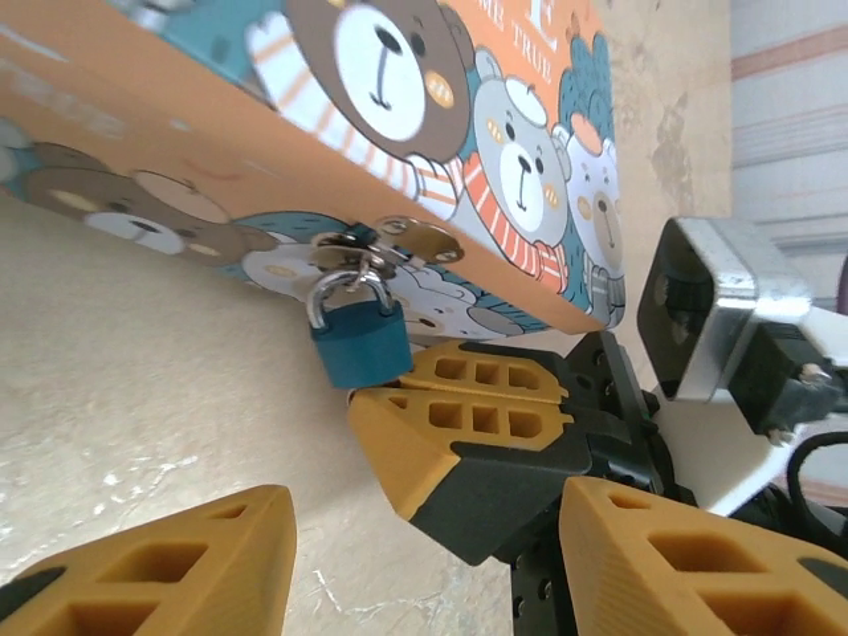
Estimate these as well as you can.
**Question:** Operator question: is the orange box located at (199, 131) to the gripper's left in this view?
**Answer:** Yes

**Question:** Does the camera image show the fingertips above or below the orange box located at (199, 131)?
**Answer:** The fingertips appear below the orange box located at (199, 131) in the camera image.

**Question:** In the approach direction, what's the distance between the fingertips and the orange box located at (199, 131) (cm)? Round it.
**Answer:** Close to 2 centimetres.

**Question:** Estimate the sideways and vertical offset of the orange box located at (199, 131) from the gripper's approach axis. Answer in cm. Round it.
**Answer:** Move the gripper 4 centimetres left and 6 centimetres up.

